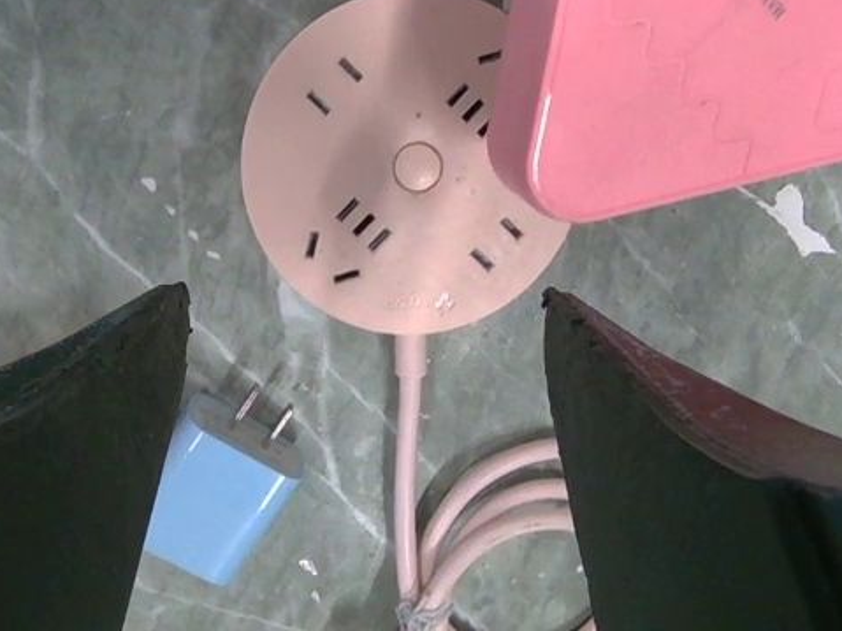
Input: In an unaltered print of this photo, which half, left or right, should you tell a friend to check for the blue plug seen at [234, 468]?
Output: left
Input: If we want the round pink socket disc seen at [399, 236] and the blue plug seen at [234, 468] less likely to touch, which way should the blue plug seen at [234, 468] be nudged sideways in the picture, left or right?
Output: left
